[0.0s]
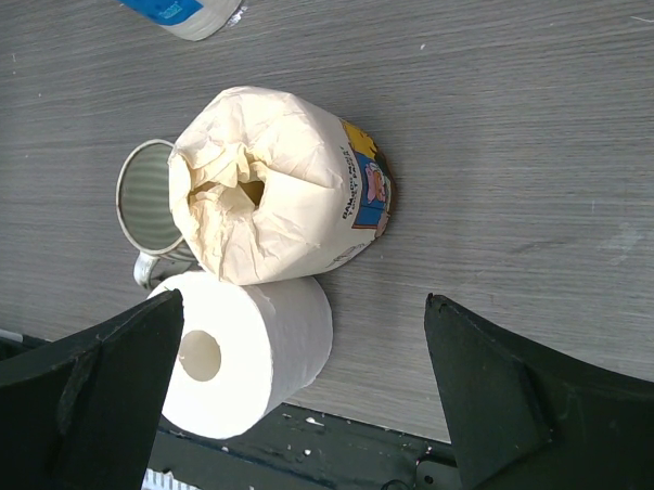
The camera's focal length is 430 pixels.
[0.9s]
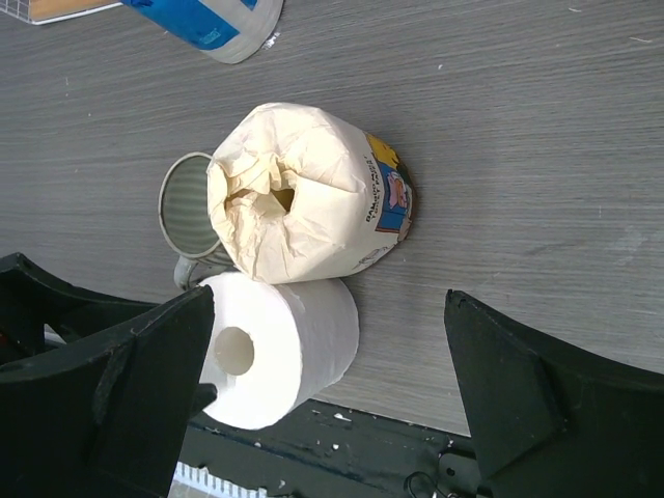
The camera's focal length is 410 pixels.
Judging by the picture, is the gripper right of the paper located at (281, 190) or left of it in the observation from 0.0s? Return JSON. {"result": "right"}
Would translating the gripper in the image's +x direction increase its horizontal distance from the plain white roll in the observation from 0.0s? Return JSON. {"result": true}
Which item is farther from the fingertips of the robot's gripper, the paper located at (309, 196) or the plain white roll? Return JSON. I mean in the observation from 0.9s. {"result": "plain white roll"}
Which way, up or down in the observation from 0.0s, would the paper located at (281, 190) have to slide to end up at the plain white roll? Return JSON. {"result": "down"}
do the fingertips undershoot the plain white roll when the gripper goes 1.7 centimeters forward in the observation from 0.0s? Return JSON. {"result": true}
